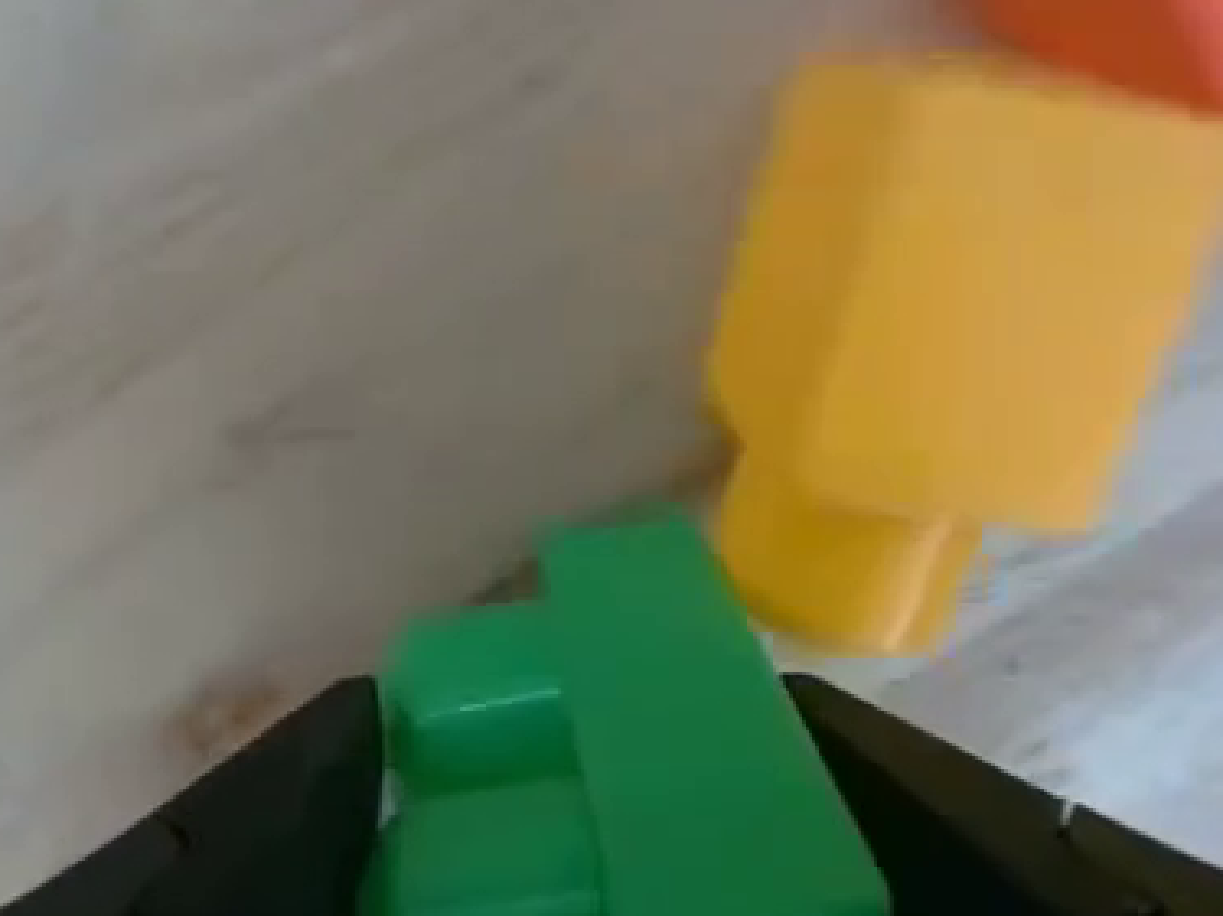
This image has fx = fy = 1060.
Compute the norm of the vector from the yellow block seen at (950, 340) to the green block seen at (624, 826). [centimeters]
6.3 cm
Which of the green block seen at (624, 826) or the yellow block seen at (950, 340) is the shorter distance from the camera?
The green block
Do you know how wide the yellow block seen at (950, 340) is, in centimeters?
4.6 cm
